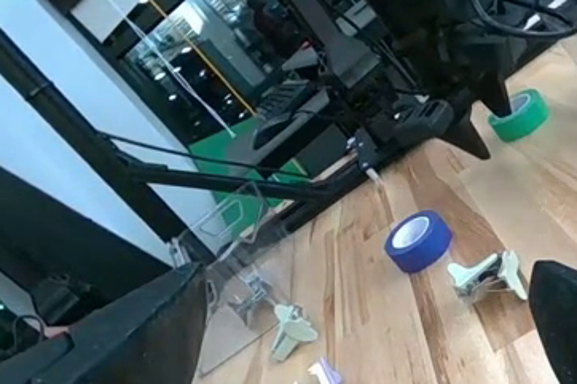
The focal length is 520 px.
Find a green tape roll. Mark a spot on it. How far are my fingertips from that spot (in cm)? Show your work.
Where the fingertips would meet: at (380, 281), depth ~ 10.9 cm
Green tape roll: at (515, 126), depth ~ 55.5 cm
Forward = object depth - fingertip depth = 55.5 - 10.9 = 44.6 cm
Right of the fingertips ~ 18.8 cm
Down from the fingertips ~ -8.9 cm
Total distance = sqrt(forward**2 + right**2 + down**2) = sqrt(44.6**2 + 18.8**2 + (-8.9)**2) = 49.2 cm
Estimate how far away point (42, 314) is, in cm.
83.2
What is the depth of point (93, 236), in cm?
320.7
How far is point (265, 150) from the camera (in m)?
1.208
